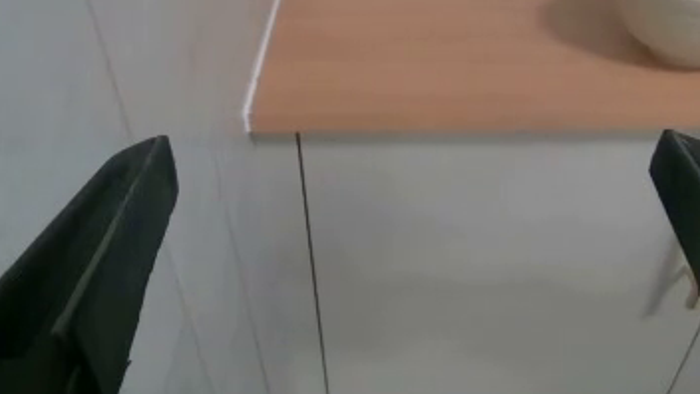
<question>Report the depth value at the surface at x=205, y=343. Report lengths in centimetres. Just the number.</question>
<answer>37.0</answer>
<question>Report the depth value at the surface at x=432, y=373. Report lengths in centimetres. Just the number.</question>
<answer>70.8</answer>
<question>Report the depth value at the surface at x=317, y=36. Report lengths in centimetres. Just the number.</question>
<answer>52.9</answer>
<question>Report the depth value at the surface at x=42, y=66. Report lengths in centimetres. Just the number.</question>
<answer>19.0</answer>
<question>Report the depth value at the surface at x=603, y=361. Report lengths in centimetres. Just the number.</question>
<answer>69.6</answer>
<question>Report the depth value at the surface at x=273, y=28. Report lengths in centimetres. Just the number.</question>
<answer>53.8</answer>
